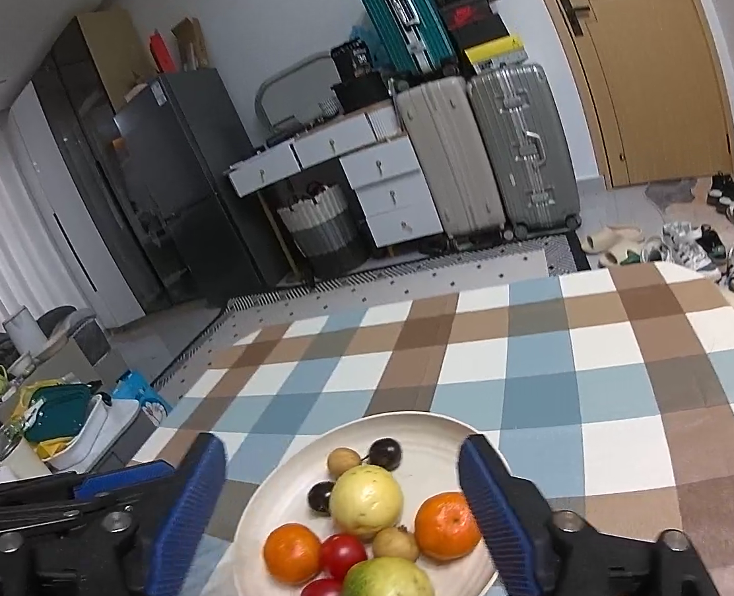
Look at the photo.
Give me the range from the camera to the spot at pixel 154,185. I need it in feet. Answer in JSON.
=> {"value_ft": 7.0}
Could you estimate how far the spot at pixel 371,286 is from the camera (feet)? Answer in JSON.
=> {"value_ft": 6.0}
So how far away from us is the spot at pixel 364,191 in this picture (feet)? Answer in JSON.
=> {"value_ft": 6.1}
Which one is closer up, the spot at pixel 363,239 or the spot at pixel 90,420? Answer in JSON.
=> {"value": "spot at pixel 90,420"}
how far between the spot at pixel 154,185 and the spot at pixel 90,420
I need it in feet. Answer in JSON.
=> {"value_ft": 6.0}
